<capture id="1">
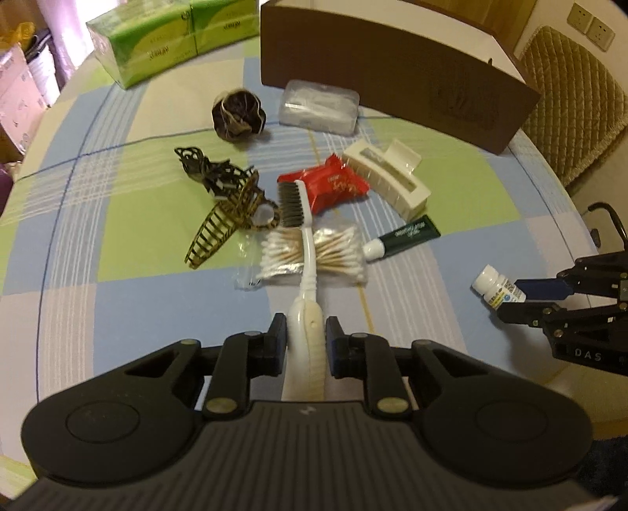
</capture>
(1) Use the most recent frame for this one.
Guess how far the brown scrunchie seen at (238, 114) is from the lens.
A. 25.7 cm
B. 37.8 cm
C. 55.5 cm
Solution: A.
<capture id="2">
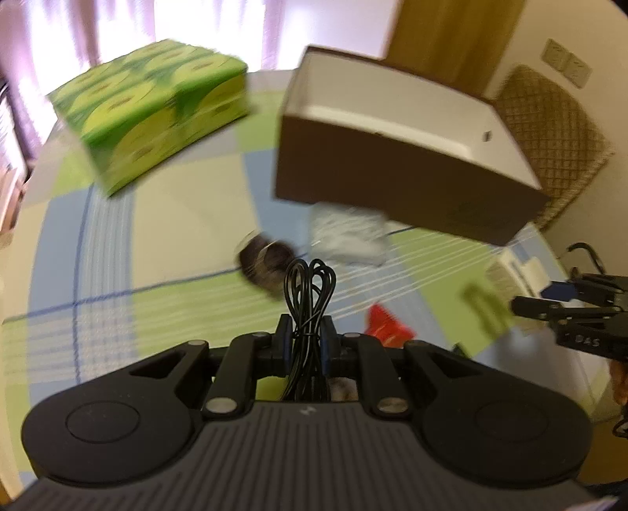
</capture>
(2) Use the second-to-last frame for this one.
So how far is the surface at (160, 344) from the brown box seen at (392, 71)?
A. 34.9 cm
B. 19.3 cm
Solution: A.
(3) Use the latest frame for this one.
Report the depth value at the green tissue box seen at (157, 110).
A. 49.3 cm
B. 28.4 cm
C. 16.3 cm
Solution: B.
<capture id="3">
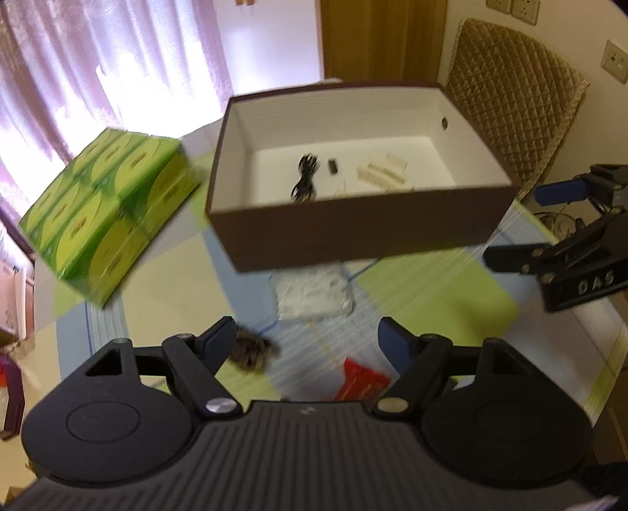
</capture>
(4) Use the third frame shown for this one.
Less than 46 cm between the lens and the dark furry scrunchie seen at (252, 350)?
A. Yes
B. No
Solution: A.
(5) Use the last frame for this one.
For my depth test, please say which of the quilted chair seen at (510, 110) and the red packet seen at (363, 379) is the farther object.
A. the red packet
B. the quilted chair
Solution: B.
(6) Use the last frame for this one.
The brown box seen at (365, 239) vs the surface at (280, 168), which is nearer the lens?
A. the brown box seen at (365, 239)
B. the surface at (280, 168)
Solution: A.
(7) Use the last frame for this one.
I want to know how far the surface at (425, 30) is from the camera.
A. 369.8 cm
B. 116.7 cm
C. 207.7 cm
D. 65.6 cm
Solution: D.
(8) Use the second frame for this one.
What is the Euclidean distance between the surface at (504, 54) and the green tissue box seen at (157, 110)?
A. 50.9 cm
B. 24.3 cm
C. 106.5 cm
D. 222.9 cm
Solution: C.
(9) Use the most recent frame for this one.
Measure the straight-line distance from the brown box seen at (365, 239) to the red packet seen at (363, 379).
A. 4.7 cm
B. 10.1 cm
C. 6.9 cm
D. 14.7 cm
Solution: D.
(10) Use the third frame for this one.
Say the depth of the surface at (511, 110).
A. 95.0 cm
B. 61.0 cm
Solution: B.
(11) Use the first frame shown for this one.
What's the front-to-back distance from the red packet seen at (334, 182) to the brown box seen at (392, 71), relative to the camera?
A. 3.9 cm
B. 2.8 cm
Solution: A.
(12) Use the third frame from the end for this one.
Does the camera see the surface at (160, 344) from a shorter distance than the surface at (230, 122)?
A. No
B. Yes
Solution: B.
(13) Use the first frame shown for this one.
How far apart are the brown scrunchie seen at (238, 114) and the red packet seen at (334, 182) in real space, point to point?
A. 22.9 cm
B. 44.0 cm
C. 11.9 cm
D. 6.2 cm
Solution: C.
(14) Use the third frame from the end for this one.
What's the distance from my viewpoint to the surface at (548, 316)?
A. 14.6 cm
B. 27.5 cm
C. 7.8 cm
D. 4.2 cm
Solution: A.
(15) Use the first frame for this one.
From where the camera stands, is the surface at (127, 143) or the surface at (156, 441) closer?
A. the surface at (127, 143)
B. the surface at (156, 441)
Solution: B.
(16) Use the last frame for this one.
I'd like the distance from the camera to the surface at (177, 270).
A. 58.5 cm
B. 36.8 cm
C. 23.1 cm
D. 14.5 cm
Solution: B.
